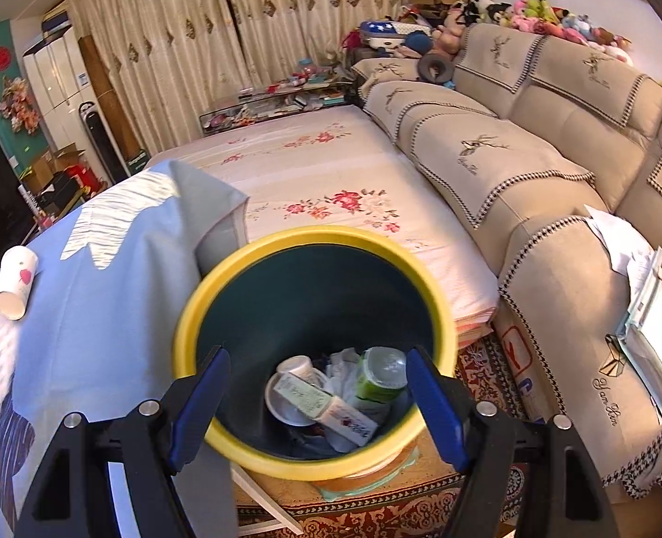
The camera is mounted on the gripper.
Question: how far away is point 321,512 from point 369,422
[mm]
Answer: 576 mm

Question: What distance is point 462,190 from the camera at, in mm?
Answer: 814 mm

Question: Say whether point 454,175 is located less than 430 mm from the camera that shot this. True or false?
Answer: false

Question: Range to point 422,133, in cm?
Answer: 101.1 cm

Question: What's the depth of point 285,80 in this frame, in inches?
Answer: 82.3 in

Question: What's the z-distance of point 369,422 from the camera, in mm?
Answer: 251 mm

